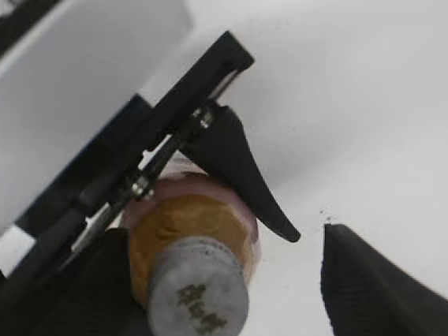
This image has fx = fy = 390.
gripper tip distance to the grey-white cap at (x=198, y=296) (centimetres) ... 2.3
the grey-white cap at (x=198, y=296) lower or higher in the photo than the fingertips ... lower
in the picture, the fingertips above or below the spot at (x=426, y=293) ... above
